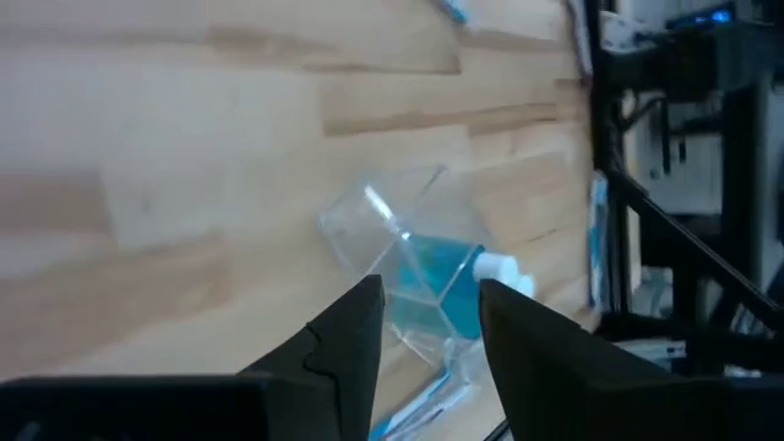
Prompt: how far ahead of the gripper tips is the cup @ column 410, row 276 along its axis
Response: Approximately 6.6 in

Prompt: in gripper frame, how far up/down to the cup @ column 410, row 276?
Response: Down by 3.2 in

